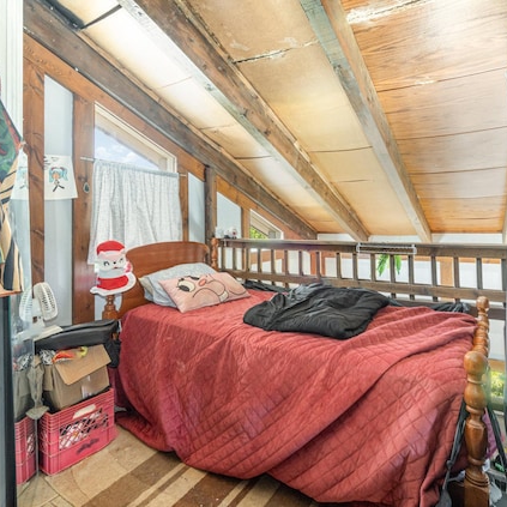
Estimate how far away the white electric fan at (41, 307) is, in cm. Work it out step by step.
Endpoints: (38, 282), (38, 339)
Actual size ≈ 29.7 cm
Apparent size = 339 − 282 = 57 px
Focal length ≈ 340 px
Distance = focal length × actual size ÷ apparent size = 340 × 29.7 ÷ 57 = 177.2 cm
